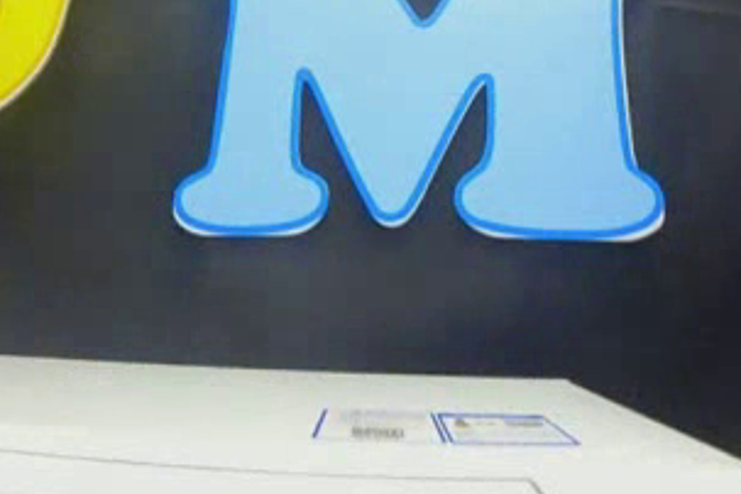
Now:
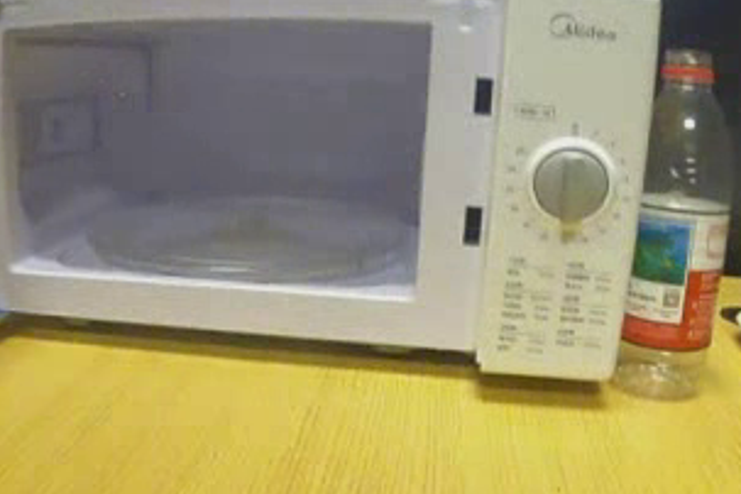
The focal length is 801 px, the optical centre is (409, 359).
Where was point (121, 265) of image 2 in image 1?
out of view
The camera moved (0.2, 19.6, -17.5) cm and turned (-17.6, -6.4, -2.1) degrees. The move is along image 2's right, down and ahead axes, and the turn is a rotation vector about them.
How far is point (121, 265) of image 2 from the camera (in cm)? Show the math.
In image 1: out of view, so can't triangulate
Depth ≈ 49.6 cm
